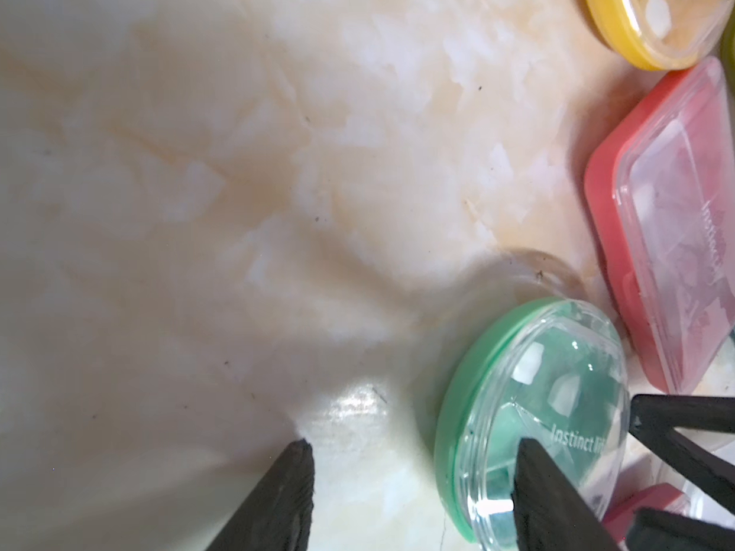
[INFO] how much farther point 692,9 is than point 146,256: 3.6 cm
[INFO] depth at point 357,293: 9.8 cm
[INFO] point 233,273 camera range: 8.5 cm
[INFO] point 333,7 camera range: 8.0 cm
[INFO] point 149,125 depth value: 7.3 cm
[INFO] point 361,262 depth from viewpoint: 9.7 cm
